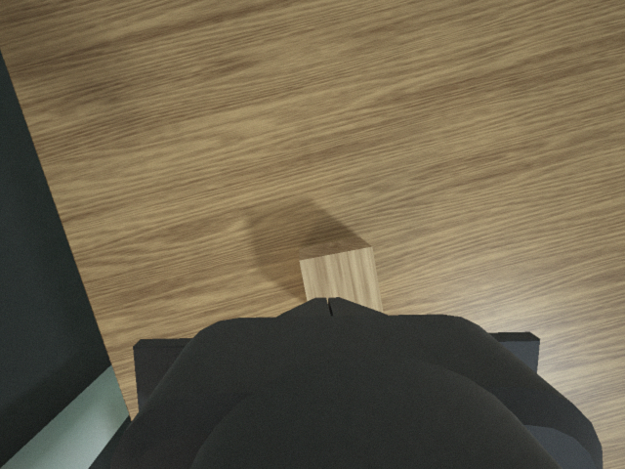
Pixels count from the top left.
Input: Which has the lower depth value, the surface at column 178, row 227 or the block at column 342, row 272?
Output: the block at column 342, row 272
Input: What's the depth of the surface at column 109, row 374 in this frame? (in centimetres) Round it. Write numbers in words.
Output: sixty-seven centimetres
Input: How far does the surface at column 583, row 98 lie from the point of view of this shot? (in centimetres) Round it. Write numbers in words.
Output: thirty-three centimetres
